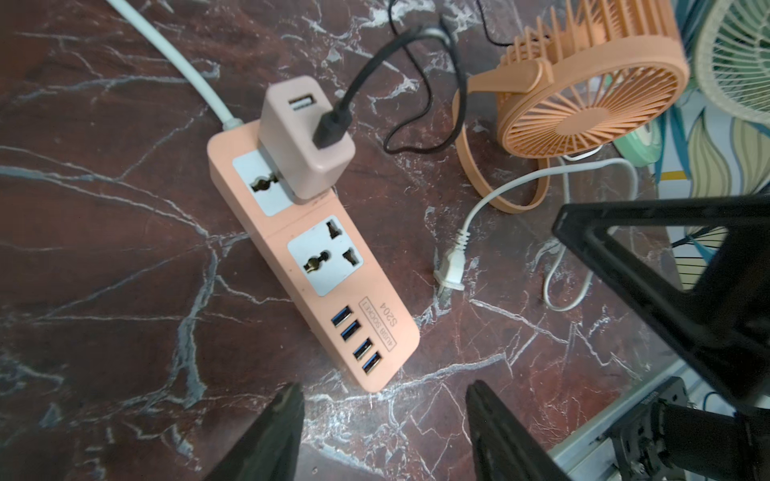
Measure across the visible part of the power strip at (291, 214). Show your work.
Actual size ~ 15.7 cm
Edges: (234, 128), (396, 372)
Apparent size = sqrt((396 - 234)**2 + (372 - 128)**2) = 293 px
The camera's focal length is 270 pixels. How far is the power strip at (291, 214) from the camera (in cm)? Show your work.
Distance from the camera = focal length * actual size / apparent size = 270 * 15.7 / 293 = 14.5 cm
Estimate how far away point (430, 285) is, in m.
0.224
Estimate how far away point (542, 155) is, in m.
0.290
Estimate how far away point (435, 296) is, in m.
0.224
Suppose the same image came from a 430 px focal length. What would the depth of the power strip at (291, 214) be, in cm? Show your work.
Distance from the camera = focal length * actual size / apparent size = 430 * 15.7 / 293 = 23.0 cm
